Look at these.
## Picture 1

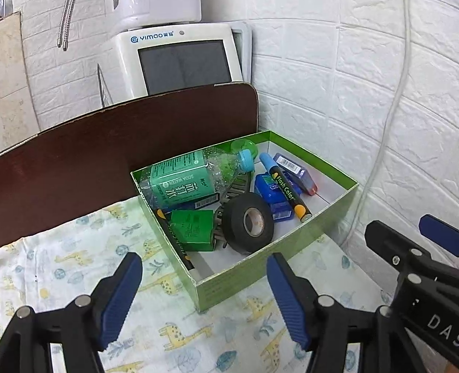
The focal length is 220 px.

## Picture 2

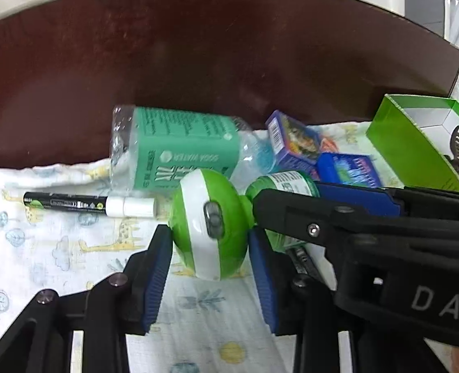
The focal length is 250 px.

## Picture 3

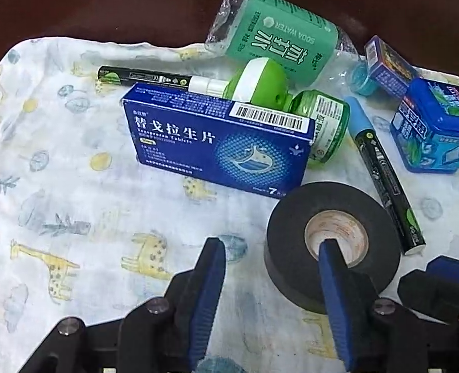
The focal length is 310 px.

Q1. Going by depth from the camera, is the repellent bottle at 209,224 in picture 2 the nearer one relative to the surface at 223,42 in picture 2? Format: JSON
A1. {"value": true}

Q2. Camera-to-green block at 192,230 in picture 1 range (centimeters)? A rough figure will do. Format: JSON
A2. {"value_cm": 27}

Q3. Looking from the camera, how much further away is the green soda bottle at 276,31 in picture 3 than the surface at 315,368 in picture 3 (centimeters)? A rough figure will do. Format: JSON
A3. {"value_cm": 7}

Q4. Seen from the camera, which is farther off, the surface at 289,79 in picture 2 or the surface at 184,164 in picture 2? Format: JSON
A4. {"value": "surface at 289,79 in picture 2"}

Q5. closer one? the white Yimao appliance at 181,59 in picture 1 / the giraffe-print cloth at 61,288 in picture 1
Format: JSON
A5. {"value": "giraffe-print cloth"}

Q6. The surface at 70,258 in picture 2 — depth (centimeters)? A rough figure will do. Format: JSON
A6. {"value_cm": 16}

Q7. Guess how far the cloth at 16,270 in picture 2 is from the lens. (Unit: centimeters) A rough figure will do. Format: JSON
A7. {"value_cm": 14}

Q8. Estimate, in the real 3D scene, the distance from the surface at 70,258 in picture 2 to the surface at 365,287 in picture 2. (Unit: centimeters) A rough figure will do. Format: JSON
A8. {"value_cm": 19}

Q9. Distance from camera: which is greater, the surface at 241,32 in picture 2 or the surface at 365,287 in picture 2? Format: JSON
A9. {"value": "surface at 241,32 in picture 2"}

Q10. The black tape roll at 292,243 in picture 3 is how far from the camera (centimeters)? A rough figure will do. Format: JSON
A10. {"value_cm": 15}

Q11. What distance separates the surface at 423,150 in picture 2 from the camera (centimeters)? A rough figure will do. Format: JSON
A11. {"value_cm": 21}

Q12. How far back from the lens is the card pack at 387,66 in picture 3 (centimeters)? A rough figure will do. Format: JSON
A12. {"value_cm": 20}

